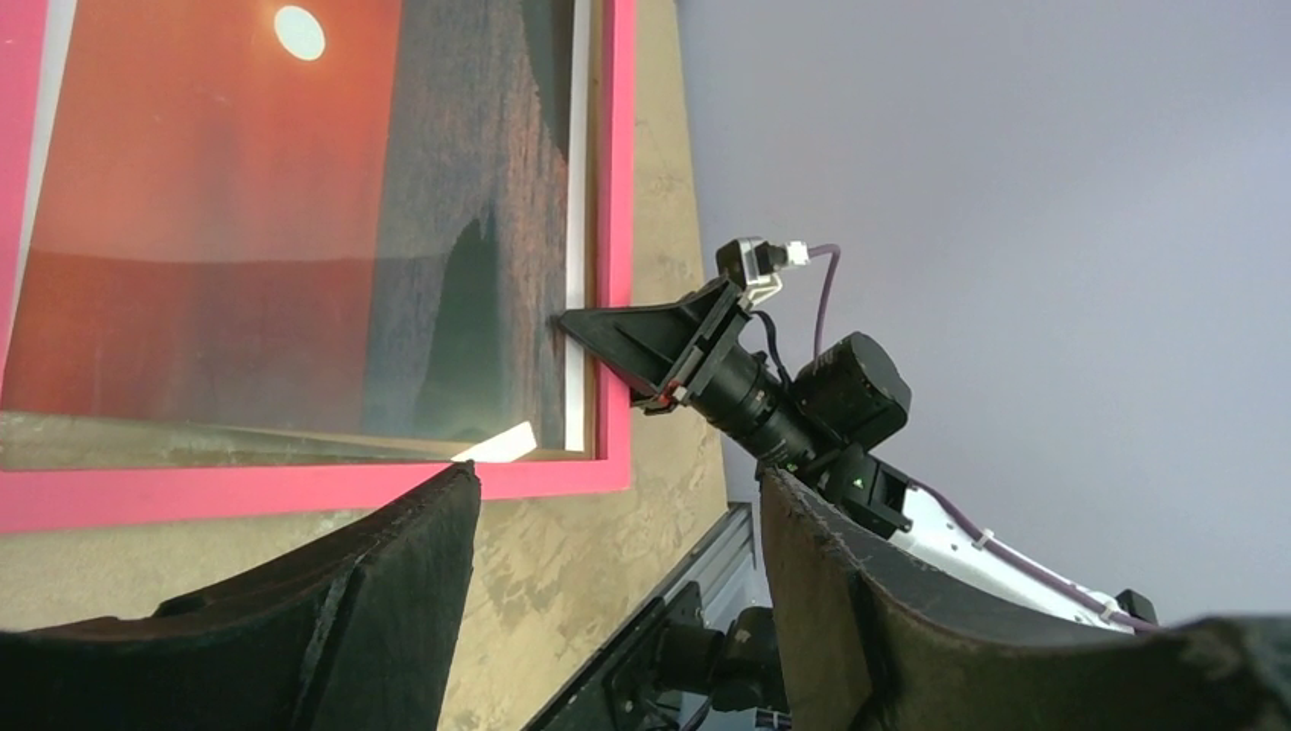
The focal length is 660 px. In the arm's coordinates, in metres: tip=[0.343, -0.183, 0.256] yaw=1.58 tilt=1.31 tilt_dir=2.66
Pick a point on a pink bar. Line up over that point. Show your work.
Pink bar: pixel (60, 498)
Where the gripper would land: (124, 479)
Offset right in the picture ~ -0.018 m
Offset up in the picture ~ -0.007 m
Picture right, in the arm's axes = (cos(yaw), sin(yaw)) = (cos(1.58), sin(1.58)) = (-0.009, 1.000)
Picture up, in the arm's axes = (-sin(yaw), cos(yaw)) = (-1.000, -0.009)
Move = offset right * picture right + offset up * picture up = -0.018 * (-0.009, 1.000) + (-0.007) * (-1.000, -0.009) = (0.007, -0.018) m
Target = tip + move = (0.343, -0.183) + (0.007, -0.018) = (0.350, -0.201) m
Length of the move = sqrt(0.007**2 + (-0.018)**2) = 0.019 m
Lined up to begin with (within 0.02 m)? 0.019 < 0.02, so yes
